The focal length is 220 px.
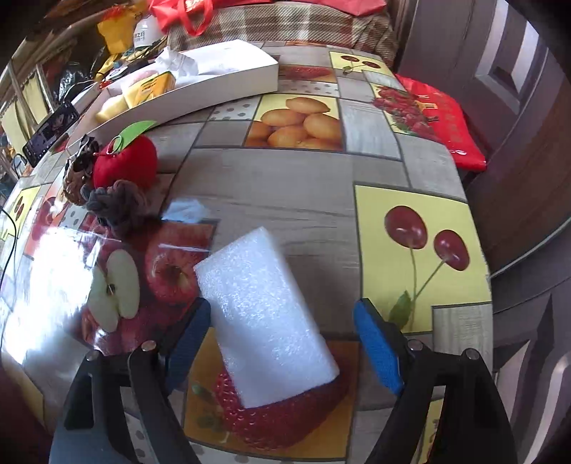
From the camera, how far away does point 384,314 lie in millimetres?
126

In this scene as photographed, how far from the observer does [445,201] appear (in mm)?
165

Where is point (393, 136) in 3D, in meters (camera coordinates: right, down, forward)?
(0.122, -0.117, 0.202)

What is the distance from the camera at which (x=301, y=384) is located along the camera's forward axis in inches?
3.53

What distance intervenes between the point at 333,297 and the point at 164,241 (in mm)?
129

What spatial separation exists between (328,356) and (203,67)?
0.49m

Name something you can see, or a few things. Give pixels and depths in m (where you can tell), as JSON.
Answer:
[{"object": "red bag", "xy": [446, 121], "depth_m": 0.396}, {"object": "grey rope knot", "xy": [118, 207]}, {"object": "white foam block", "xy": [264, 314], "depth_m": 0.105}, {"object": "red plush apple", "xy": [125, 164], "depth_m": 0.137}]

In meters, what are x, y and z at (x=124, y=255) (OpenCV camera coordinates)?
(-0.130, 0.011, 0.145)

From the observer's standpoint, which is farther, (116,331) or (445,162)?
(445,162)

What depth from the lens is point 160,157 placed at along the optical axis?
195 millimetres

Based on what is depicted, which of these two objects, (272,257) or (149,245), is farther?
(149,245)

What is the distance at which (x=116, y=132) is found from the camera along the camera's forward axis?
19.1 centimetres

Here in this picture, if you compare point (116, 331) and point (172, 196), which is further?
point (172, 196)

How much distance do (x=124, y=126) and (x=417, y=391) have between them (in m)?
0.34

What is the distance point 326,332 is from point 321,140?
0.17 metres

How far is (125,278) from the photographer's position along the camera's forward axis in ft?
0.45

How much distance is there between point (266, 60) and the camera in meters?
0.23

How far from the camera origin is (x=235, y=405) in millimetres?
103
